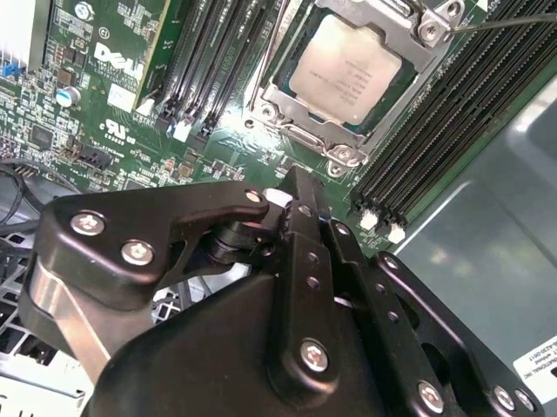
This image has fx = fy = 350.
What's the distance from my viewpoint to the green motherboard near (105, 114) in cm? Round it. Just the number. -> 19
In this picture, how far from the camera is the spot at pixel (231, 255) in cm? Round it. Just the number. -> 11
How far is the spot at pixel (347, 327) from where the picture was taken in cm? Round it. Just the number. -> 8
